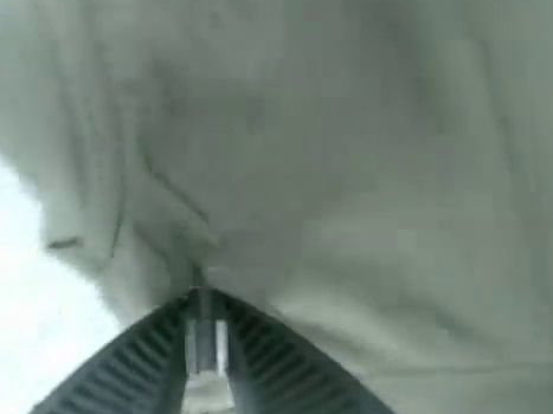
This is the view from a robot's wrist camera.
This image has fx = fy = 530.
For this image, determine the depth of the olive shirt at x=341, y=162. Maybe 125 millimetres.
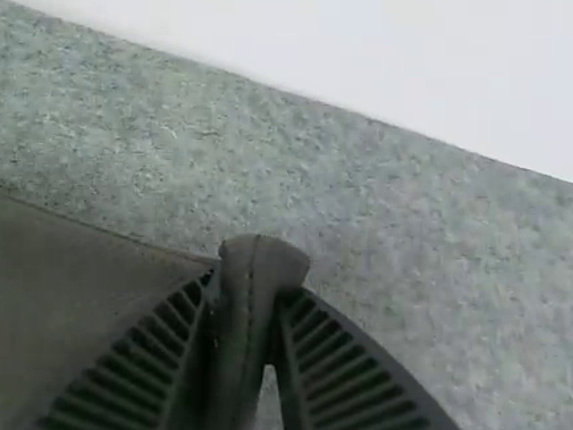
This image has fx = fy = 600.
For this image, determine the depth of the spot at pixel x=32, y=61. Maybe 271 millimetres.
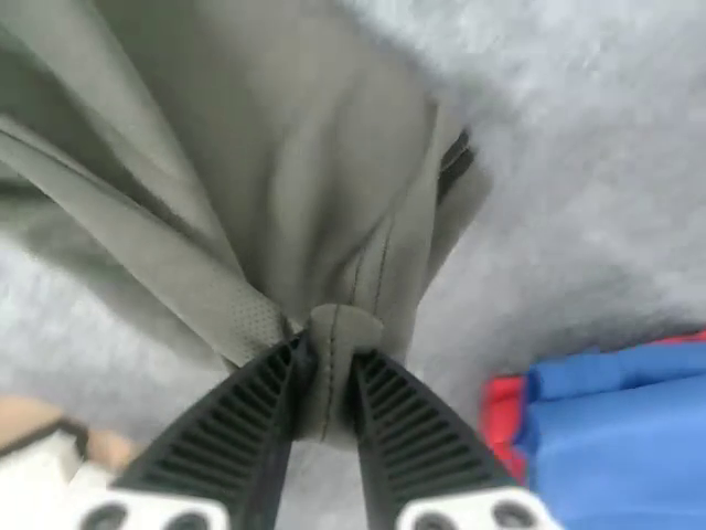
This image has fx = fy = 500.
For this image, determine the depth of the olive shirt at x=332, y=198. Maybe 192 millimetres.
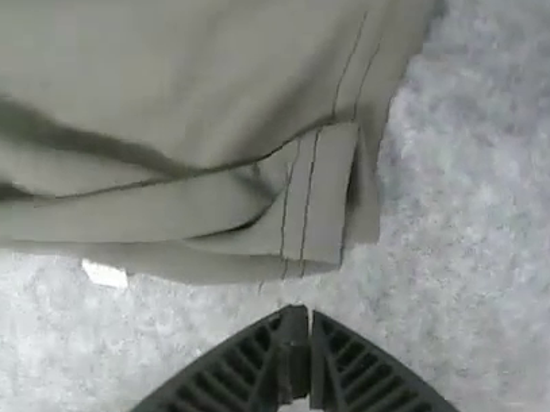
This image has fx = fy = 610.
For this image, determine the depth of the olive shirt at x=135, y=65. Maybe 208 millimetres.
